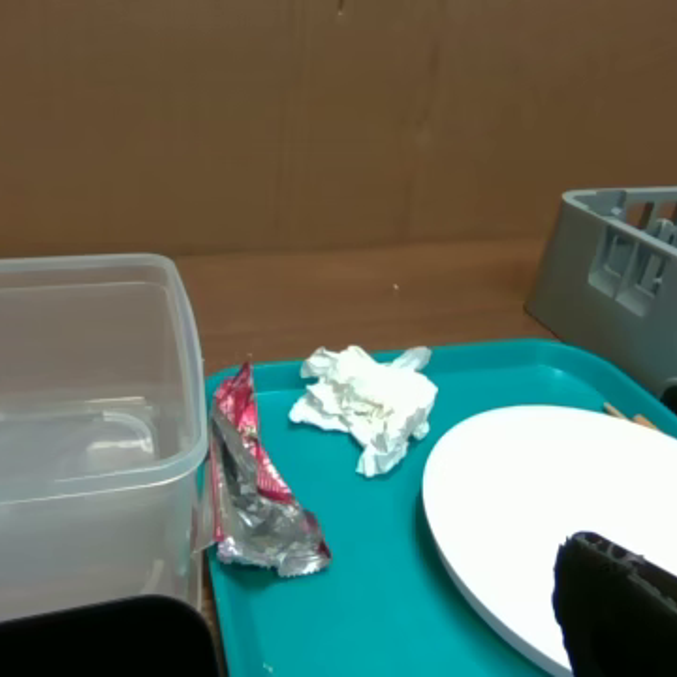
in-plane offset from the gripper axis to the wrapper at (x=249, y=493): 8 mm to the left; 127 mm down.
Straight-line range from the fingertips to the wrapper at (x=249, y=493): 209 mm.
